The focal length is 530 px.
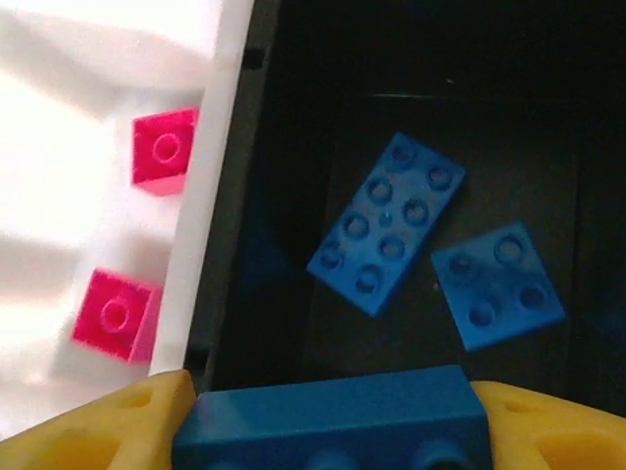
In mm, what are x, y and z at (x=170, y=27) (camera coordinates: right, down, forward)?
(-53, -78, 193)

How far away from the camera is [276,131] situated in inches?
6.43

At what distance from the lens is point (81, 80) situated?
0.24 meters

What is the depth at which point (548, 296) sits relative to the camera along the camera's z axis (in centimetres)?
15.6

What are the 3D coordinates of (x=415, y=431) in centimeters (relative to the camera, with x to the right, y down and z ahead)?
(1.4, 2.7, 7.3)

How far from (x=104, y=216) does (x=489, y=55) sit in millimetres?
189

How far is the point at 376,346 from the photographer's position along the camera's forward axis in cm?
20.7

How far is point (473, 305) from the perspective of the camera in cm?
16.0

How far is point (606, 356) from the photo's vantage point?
13.9 cm

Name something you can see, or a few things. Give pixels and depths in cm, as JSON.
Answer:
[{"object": "blue brick", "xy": [334, 442], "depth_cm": 7.3}, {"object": "black tray", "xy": [458, 18], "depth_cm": 15.8}]

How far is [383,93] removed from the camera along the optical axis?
22.2 centimetres

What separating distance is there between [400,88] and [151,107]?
0.13 meters

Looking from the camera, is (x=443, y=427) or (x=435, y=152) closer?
(x=443, y=427)

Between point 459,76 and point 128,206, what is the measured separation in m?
0.16

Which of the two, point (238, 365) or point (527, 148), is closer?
point (238, 365)

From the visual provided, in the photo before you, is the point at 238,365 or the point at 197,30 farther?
the point at 197,30

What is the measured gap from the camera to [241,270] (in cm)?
15.3

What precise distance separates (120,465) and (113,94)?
234 millimetres
